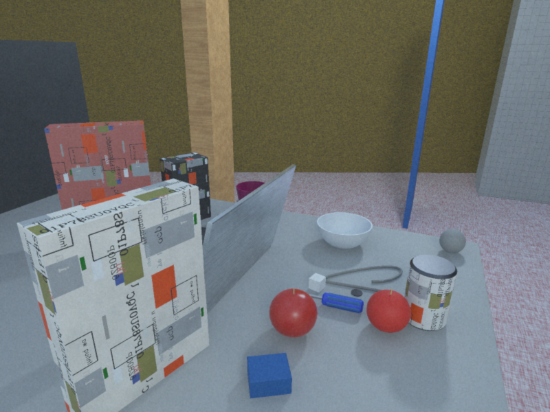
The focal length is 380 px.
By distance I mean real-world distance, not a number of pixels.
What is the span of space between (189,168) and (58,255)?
62.1 cm

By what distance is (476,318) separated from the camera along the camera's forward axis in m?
0.675

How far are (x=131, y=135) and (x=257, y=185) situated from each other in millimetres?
363

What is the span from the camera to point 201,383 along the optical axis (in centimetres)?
53.6

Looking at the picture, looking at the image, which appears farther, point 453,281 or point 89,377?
point 453,281

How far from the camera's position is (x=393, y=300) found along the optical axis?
0.614 meters

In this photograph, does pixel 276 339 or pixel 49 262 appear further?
pixel 276 339

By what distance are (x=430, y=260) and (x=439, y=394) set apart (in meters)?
0.209

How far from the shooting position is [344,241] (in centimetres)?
86.6

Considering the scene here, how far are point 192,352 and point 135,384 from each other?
0.096m

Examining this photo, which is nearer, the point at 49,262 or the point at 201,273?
the point at 49,262

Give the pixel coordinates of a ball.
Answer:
[452, 241]

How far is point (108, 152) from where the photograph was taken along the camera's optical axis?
85.1cm

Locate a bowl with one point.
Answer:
(344, 226)

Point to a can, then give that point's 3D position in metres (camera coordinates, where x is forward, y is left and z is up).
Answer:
(430, 291), at (0.611, -0.249, -0.138)

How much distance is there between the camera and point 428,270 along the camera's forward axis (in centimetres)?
61.3

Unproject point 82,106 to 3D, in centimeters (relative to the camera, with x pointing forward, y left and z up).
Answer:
(128.0, 64.9, 33.4)

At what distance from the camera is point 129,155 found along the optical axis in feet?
2.845

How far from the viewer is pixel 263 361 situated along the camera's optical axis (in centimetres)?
53.5

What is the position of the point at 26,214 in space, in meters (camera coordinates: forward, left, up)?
(1.082, 0.707, -0.024)
